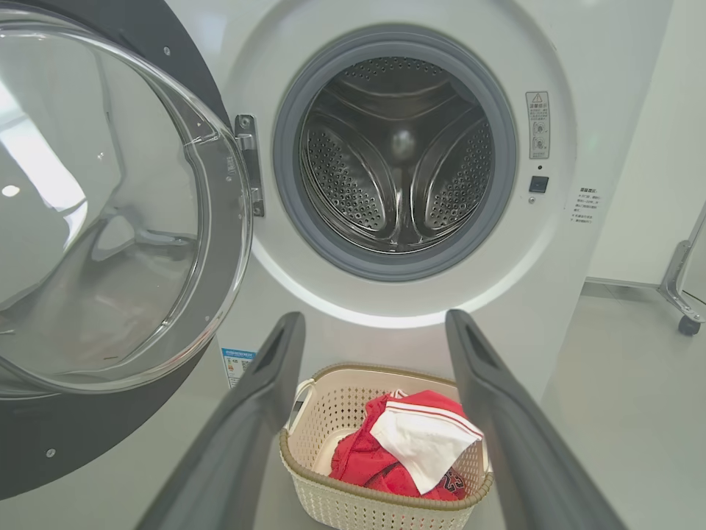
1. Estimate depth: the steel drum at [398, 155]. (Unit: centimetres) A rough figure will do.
around 84 centimetres
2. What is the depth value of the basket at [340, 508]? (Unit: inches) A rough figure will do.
around 19 inches
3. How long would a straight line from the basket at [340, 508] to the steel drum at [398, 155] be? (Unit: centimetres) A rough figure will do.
around 70 centimetres
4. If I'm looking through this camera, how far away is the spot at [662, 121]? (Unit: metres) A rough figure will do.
around 0.96 metres
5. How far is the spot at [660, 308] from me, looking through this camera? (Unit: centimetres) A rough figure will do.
around 128 centimetres
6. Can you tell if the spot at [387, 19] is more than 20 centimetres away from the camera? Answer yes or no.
yes
